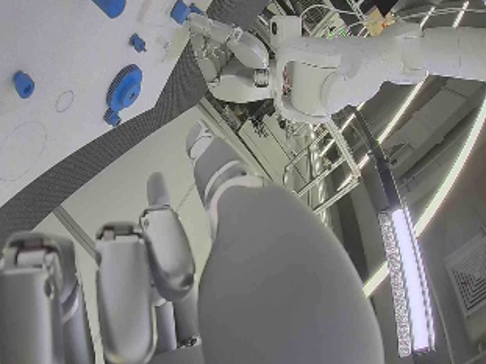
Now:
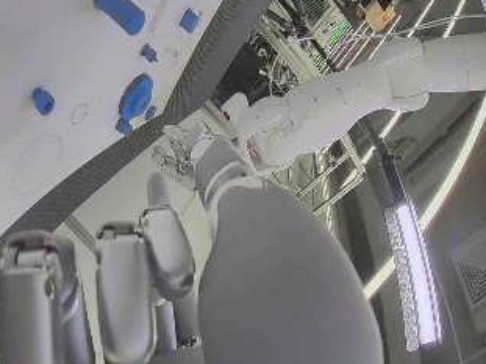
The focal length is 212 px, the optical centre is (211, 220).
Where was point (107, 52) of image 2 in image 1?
[92, 39]
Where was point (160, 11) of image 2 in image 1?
[148, 0]
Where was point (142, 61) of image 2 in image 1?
[131, 51]
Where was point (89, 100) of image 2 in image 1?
[75, 88]
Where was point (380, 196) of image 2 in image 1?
[375, 200]
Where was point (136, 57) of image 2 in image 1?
[124, 46]
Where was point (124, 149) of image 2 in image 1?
[113, 141]
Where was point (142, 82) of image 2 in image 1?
[131, 72]
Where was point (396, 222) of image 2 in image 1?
[390, 226]
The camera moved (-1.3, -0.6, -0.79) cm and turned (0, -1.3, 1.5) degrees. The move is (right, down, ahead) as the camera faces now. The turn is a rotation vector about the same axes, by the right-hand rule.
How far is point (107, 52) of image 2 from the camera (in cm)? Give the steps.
In image 1: (92, 39)
Lens distortion: too large to triangulate
Depth ≈ 17.1 cm
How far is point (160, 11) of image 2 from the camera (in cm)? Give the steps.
In image 1: (148, 0)
Lens distortion: too large to triangulate
Depth ≈ 19.0 cm
